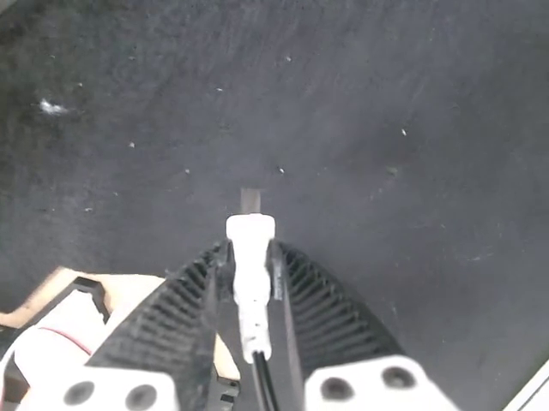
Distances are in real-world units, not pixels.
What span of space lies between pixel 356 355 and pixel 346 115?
11.5cm

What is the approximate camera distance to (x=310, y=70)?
0.539ft

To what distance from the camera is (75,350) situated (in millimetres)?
223

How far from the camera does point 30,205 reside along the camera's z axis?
0.626 feet

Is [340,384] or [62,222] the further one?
[62,222]

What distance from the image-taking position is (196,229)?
0.195 meters

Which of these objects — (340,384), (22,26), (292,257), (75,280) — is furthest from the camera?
(75,280)

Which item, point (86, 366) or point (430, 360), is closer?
point (86, 366)

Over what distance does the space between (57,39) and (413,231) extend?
0.183 m

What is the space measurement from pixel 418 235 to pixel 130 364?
157mm

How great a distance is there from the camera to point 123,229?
19.6cm

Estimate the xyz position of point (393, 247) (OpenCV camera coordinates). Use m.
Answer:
(0.063, 0.025, 0.200)

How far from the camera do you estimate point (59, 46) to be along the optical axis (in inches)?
6.34

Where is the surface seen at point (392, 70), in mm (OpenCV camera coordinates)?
(52, -54, 164)

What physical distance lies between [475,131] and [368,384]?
141 millimetres

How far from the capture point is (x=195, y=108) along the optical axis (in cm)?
17.1

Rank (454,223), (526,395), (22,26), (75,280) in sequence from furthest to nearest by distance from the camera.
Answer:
(526,395) → (75,280) → (454,223) → (22,26)

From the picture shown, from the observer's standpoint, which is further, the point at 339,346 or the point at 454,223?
the point at 454,223

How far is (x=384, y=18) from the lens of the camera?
0.157 m

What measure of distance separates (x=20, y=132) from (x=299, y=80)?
127mm

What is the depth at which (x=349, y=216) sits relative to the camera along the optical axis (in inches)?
7.59

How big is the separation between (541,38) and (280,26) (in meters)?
0.108

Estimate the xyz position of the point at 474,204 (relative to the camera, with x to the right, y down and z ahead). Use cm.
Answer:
(9.9, 0.2, 19.0)
